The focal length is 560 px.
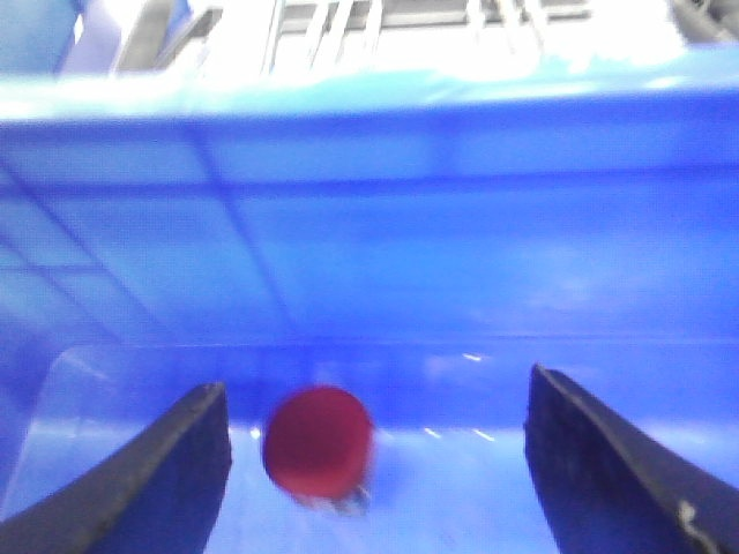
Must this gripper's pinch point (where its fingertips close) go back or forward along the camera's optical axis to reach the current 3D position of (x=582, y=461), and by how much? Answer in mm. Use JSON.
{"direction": "back", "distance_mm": 26}

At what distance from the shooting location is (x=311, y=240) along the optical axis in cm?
20.0

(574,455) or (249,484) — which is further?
(249,484)

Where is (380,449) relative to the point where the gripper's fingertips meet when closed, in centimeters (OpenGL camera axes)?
(0.2, -5.2, -14.0)

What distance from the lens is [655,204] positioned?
177 millimetres

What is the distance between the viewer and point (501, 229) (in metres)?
0.190

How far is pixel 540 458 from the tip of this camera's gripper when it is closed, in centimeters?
3.3

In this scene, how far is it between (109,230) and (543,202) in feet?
0.483

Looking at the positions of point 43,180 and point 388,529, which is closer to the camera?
point 43,180

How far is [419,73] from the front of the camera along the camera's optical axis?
15.0 centimetres

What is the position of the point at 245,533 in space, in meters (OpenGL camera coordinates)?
(-0.055, -0.115, -0.245)

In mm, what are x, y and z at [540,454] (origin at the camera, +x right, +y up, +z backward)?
(32, -36, -109)

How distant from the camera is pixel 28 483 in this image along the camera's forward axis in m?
0.263

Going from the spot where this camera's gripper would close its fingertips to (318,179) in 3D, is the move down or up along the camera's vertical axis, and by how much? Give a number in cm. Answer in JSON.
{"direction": "up", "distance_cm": 5.8}

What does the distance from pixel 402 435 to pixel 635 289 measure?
11.9cm

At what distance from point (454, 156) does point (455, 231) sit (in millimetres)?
38

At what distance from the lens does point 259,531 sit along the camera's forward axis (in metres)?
0.245

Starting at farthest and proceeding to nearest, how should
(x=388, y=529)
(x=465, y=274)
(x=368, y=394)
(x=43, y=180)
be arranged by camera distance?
(x=368, y=394), (x=388, y=529), (x=465, y=274), (x=43, y=180)

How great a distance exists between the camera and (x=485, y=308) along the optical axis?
0.240 metres

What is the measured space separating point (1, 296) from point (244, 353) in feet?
0.349

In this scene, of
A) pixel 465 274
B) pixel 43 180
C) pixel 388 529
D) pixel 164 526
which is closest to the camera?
pixel 164 526

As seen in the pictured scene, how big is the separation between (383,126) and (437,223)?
0.048 metres

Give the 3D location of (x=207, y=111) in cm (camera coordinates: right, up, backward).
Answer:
(-4.4, 4.1, -15.1)

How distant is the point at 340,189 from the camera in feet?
0.574

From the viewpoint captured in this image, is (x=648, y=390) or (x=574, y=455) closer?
(x=574, y=455)

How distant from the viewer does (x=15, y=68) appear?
1.167 ft

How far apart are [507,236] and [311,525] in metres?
0.151
